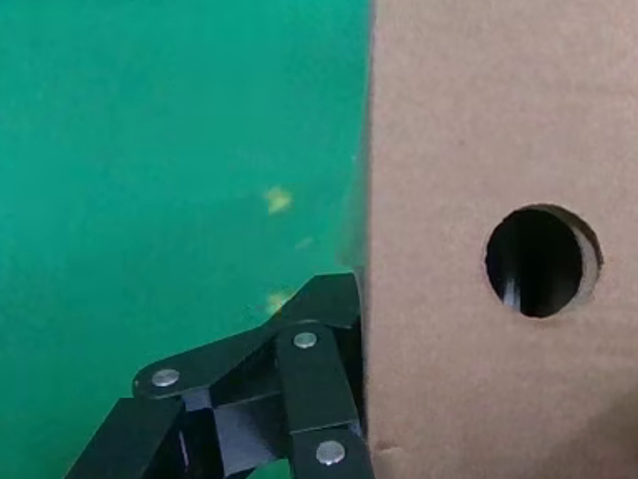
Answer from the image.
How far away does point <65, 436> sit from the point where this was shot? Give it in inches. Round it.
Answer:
approx. 17 inches
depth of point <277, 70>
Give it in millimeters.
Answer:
approx. 456 millimeters
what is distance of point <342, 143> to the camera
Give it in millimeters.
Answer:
approx. 443 millimeters
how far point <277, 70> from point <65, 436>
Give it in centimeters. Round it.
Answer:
approx. 24 centimeters
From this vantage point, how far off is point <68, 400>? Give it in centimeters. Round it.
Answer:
approx. 42 centimeters
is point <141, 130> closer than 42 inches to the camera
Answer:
yes
